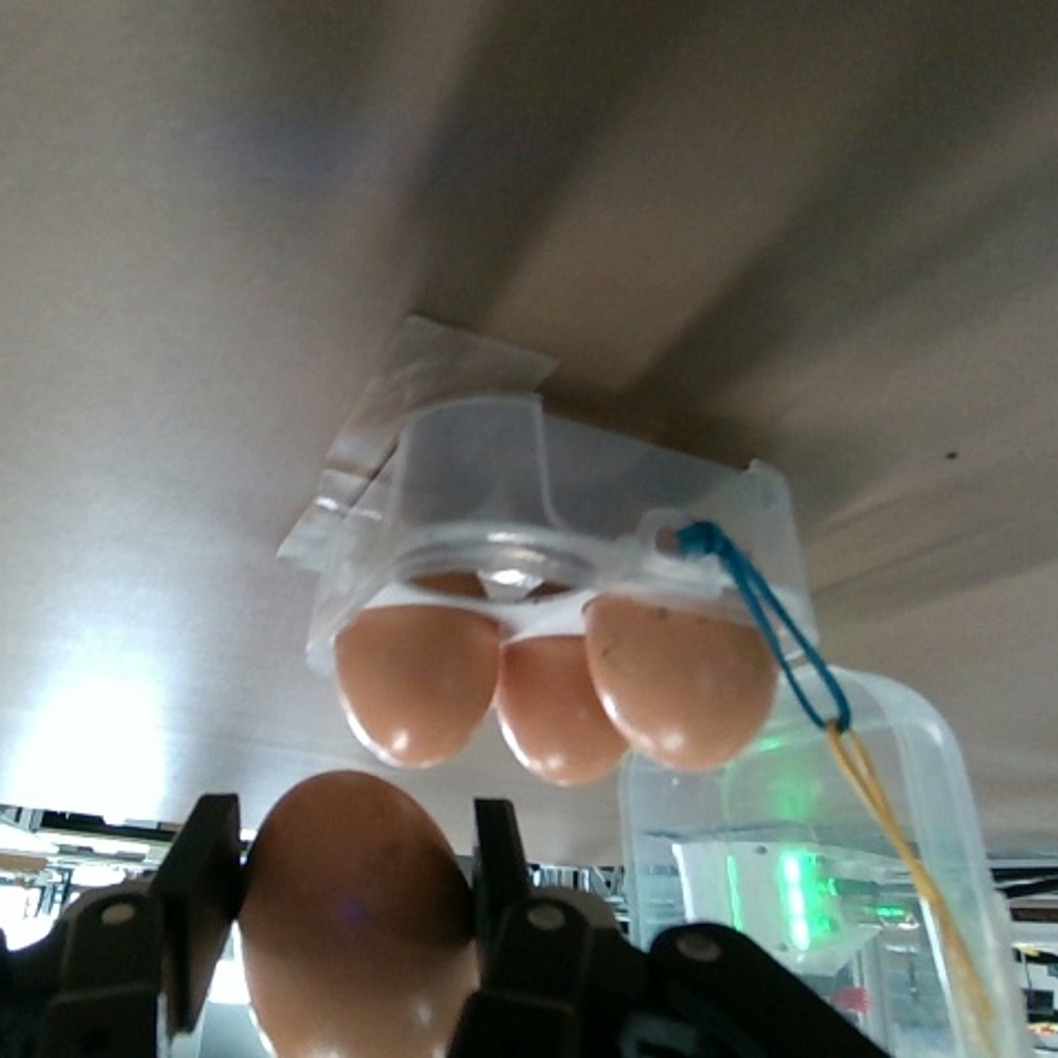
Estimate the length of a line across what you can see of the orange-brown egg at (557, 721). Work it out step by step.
Real size ~ 4.0 cm
Opposite edges: (524, 640), (583, 783)
Size in the image = sqrt((583 - 524)**2 + (783 - 640)**2) = 155 px
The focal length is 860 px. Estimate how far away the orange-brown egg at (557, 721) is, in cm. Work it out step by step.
Distance = focal length * real size / size in the image = 860 * 4.0 / 155 = 22.2 cm
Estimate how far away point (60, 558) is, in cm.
28.7
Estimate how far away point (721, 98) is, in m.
0.11
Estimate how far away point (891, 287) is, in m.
0.14
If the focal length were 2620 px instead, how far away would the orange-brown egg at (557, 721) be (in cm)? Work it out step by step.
Distance = focal length * real size / size in the image = 2620 * 4.0 / 155 = 67.6 cm
